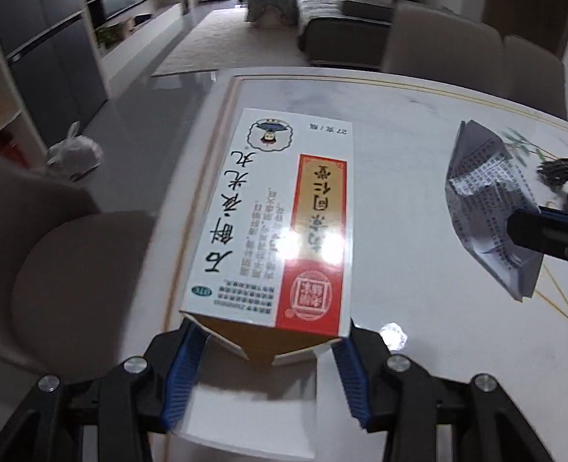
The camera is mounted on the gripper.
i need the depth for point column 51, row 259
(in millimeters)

602 mm.

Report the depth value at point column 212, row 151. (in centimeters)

37.9 cm.

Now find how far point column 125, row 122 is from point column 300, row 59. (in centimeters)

147.4 cm.

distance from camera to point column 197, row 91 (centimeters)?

197.1 cm.

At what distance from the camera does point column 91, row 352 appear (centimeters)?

48.0 cm.

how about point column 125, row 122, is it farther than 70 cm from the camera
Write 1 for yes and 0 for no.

1

